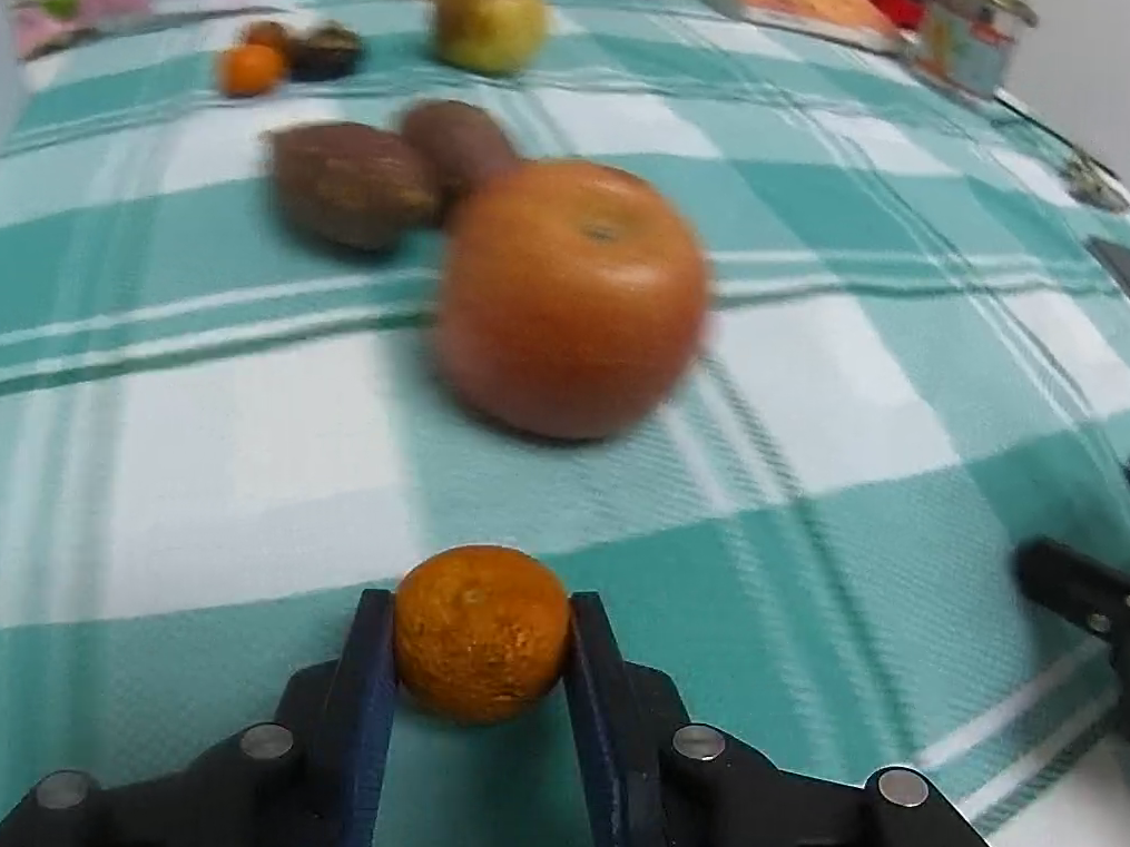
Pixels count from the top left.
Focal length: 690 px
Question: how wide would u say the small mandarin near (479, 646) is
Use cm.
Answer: 2.9 centimetres

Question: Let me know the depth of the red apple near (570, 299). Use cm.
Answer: 14.0 centimetres

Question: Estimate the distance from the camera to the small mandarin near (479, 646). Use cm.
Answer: 10.4 centimetres

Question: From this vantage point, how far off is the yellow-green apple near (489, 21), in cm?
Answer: 29.4 centimetres

